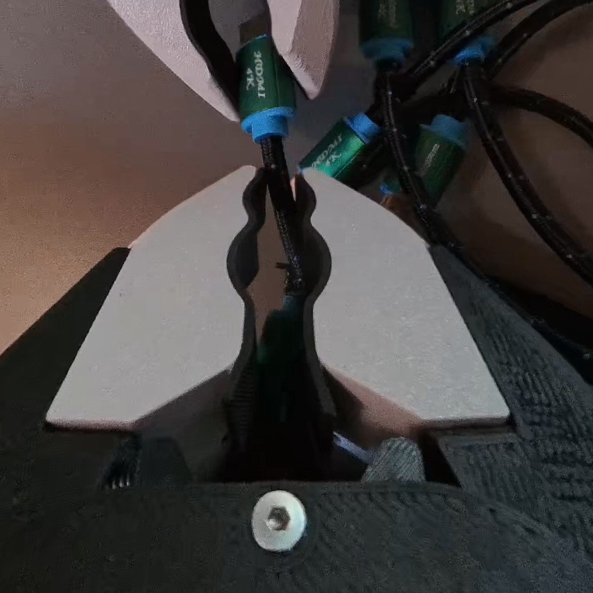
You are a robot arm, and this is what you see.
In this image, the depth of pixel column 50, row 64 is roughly 18.9 centimetres.
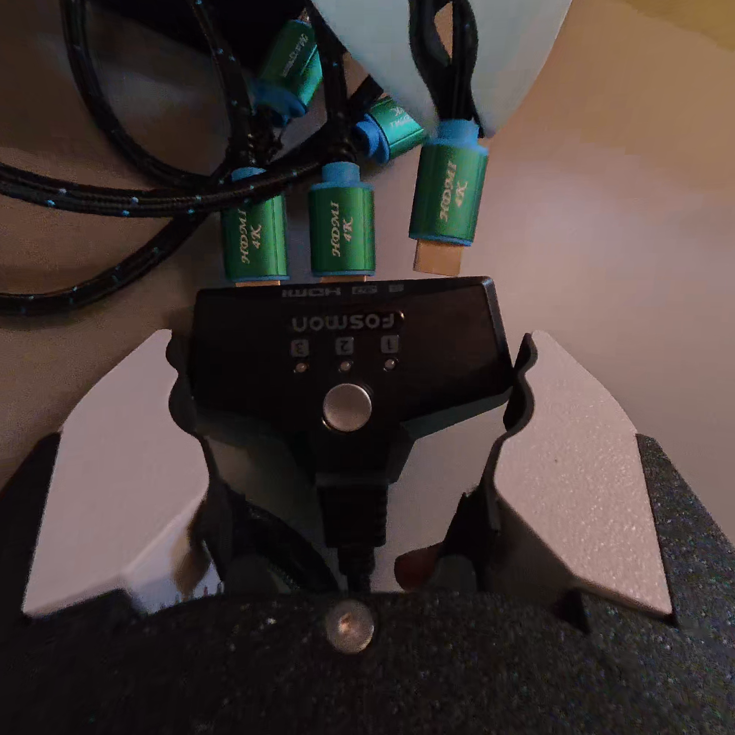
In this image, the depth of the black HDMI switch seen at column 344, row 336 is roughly 11.8 centimetres.
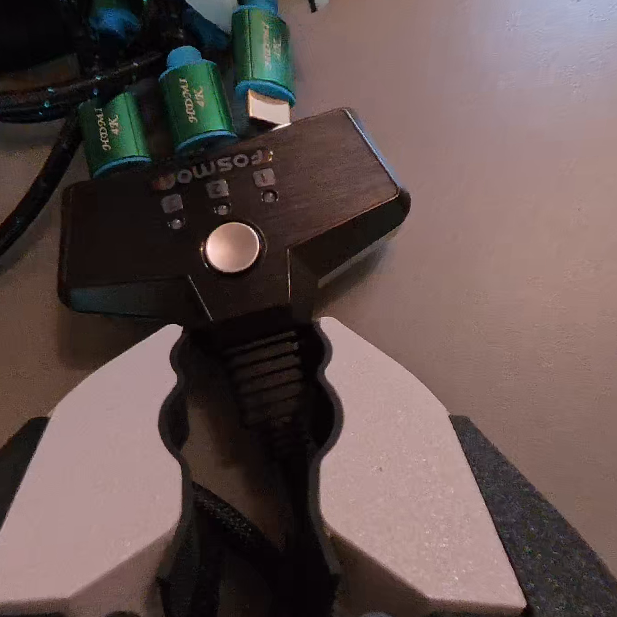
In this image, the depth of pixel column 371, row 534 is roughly 7.0 centimetres.
